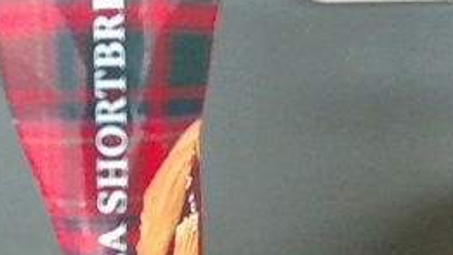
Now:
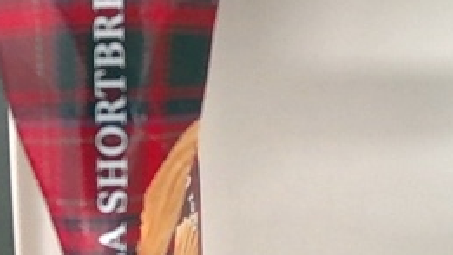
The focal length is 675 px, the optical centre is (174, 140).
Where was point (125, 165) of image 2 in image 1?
moved
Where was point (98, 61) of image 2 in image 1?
moved
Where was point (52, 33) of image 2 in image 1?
moved
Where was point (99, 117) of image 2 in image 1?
moved
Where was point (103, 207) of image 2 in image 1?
moved
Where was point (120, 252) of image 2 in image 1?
moved
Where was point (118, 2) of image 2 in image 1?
moved
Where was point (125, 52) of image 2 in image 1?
moved
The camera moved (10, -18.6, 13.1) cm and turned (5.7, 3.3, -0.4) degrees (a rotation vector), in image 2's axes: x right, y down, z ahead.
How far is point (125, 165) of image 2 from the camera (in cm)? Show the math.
Match in image 1: it moved, so can't triangulate
Depth ≈ 10.2 cm
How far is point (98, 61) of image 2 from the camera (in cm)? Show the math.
Match in image 1: it moved, so can't triangulate
Depth ≈ 10.0 cm
